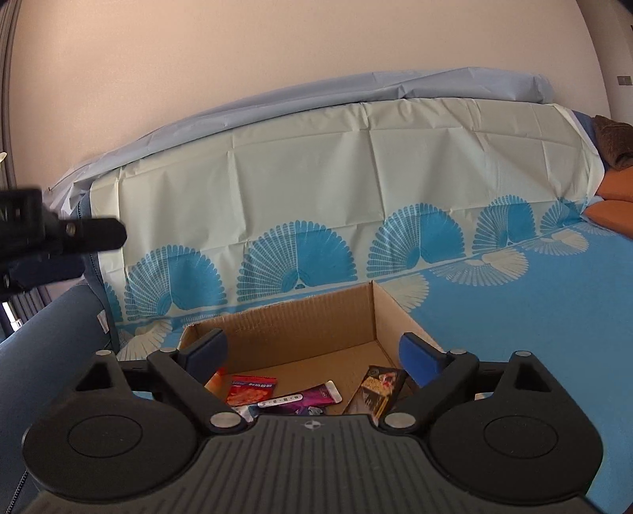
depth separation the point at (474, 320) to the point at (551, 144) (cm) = 22.6
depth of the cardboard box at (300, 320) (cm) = 41.5
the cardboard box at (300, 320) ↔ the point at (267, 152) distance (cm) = 40.2
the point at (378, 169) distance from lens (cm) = 65.5
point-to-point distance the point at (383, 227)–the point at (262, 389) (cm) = 45.3
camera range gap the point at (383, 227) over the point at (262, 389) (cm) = 29.5
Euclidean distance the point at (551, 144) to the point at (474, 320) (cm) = 75.3
